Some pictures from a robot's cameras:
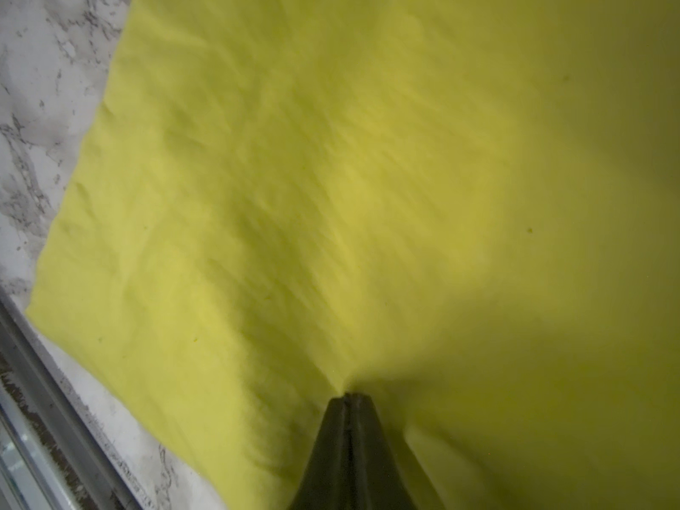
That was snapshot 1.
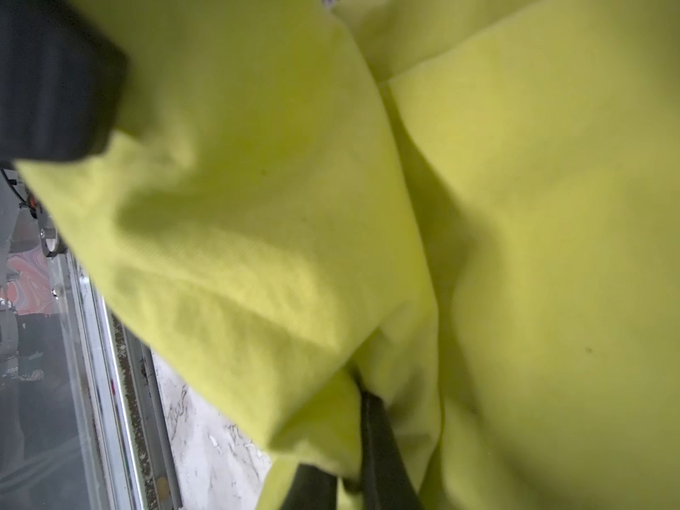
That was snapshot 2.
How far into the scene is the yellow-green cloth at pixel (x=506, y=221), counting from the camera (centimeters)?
7.0 cm
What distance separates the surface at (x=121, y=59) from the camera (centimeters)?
4.9 cm
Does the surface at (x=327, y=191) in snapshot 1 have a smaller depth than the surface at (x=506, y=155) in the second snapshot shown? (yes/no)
no
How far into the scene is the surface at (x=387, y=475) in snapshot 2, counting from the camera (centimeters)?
6.2 cm
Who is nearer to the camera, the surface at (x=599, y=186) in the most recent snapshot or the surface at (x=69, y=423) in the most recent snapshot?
the surface at (x=599, y=186) in the most recent snapshot
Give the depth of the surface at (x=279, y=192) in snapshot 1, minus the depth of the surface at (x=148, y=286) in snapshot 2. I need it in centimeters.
3.2 cm
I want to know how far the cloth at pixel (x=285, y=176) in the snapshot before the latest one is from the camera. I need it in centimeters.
9.4 cm
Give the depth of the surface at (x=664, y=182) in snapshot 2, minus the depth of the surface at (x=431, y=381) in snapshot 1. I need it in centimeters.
-3.0 cm
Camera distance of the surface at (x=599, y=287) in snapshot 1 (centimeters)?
7.3 cm
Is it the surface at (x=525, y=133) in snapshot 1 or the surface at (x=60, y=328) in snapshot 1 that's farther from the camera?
the surface at (x=60, y=328) in snapshot 1
